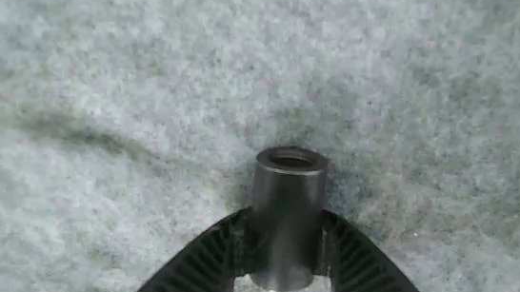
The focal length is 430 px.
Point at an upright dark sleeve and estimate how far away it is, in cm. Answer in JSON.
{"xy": [288, 202], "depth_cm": 10.7}
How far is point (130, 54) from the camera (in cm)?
11.4
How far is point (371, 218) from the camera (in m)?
0.13
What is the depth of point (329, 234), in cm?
11.6
